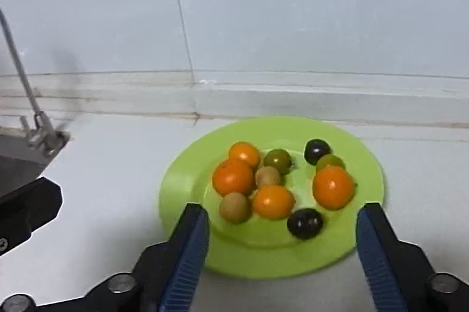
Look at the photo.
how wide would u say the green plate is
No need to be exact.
About 9 inches
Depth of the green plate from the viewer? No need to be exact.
About 12 inches
